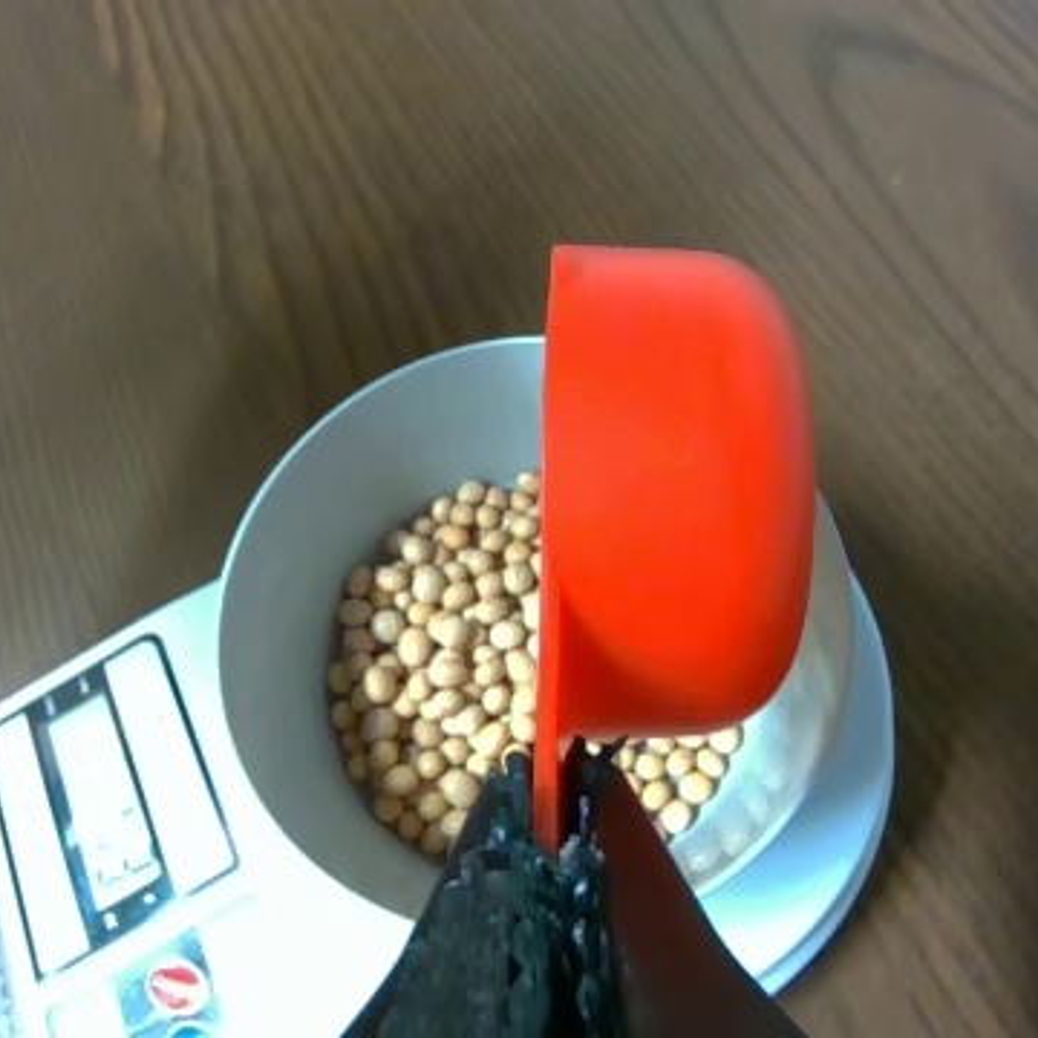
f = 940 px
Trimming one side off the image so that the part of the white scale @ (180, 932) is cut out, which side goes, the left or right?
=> left
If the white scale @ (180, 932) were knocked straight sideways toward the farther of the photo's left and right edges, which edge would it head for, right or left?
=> right
